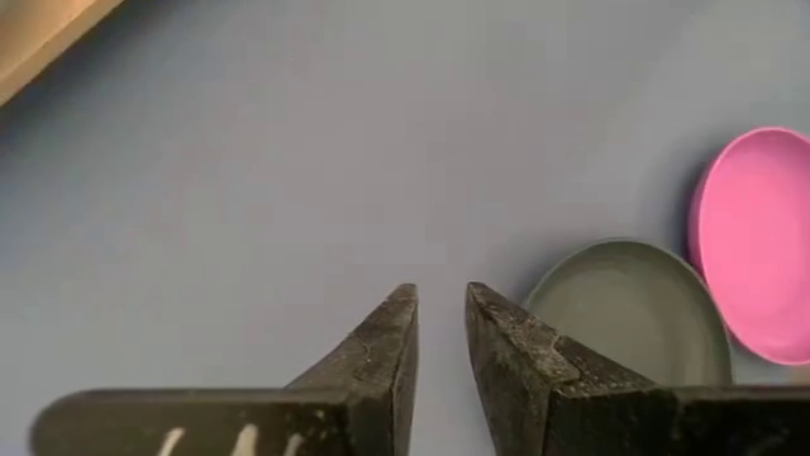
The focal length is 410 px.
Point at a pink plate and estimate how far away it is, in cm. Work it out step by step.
Location: (749, 217)
Opposite edges: (749, 132), (749, 348)
Apparent span = 348 - 132 = 216 px
Real span ≈ 17.9 cm
Distance from the camera = focal length * real span / apparent span = 410 * 17.9 / 216 = 34.0 cm
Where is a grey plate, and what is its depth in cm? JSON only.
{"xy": [623, 298], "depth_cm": 30.5}
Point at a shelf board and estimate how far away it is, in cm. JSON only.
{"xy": [43, 24], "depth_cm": 17.3}
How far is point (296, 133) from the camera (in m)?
0.248
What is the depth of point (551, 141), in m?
0.302
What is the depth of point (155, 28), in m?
0.228
